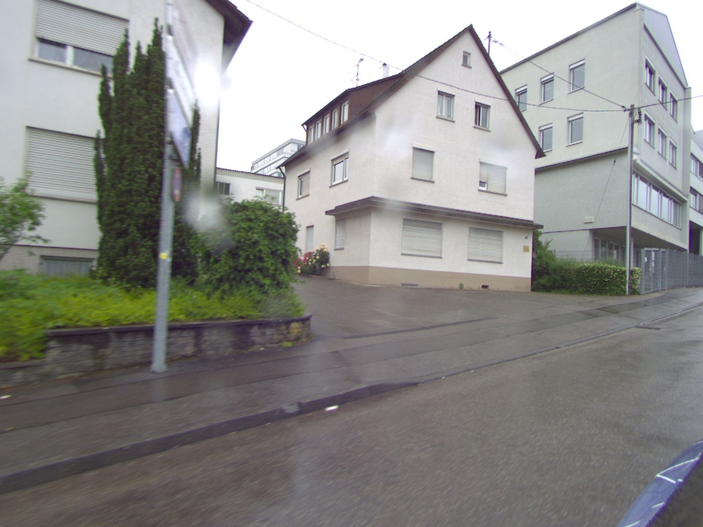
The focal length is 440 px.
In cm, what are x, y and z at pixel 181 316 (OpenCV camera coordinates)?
(-239, 72, 598)

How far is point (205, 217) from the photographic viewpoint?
724cm

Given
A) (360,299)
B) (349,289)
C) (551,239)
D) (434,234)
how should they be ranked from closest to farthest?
(360,299) < (349,289) < (434,234) < (551,239)

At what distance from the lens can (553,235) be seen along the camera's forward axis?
93.3ft

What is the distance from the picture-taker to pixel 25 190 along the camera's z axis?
23.6 feet

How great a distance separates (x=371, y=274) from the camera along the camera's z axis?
17917mm

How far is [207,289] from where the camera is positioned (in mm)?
6971

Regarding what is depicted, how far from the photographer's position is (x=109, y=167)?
747 centimetres

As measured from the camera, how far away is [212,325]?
6.02m

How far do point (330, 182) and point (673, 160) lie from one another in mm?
25972

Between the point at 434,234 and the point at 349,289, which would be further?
the point at 434,234

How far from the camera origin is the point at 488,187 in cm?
2121

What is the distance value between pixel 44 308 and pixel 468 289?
1612 cm

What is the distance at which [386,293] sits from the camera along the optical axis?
14.6 meters

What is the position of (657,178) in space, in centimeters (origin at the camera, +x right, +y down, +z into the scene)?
(1934, -521, 2928)

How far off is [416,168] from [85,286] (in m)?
14.9

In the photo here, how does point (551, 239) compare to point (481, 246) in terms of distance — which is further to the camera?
point (551, 239)

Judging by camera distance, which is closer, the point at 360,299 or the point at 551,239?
the point at 360,299

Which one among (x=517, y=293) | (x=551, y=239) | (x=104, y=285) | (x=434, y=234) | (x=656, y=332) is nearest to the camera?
(x=104, y=285)

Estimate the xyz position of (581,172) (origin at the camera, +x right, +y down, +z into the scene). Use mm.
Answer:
(13554, -5195, 26986)

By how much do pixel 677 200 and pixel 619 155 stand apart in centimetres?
1192

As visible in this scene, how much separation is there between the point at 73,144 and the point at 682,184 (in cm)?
3973

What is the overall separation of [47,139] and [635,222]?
26.7m
